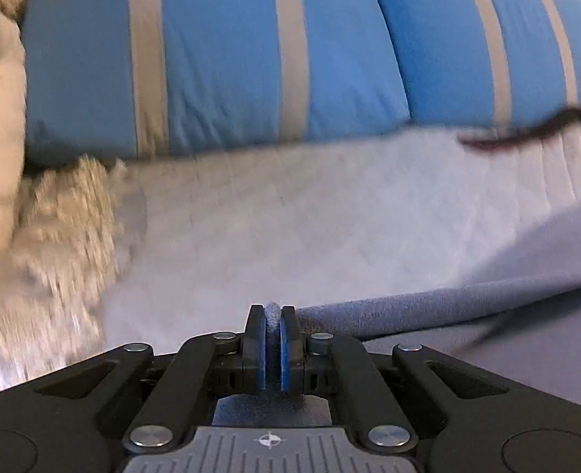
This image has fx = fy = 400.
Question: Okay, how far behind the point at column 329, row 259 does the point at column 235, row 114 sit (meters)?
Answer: ~0.204 m

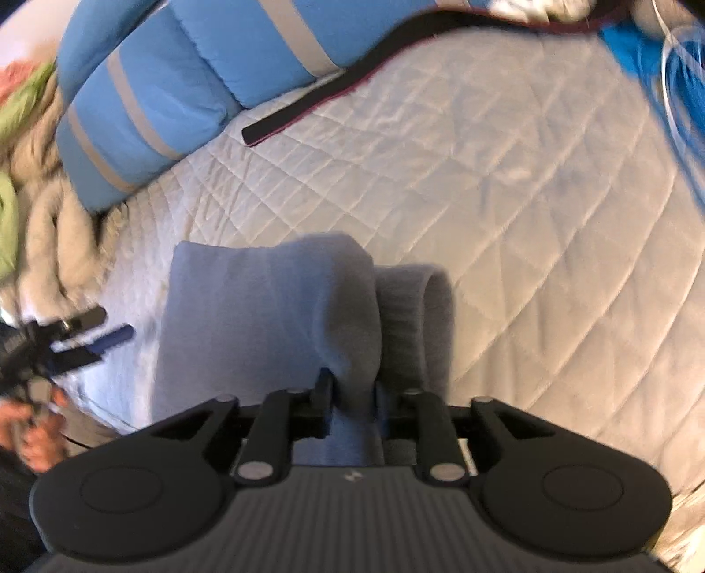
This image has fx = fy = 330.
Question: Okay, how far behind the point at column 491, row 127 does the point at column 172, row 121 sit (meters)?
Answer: ~0.270 m

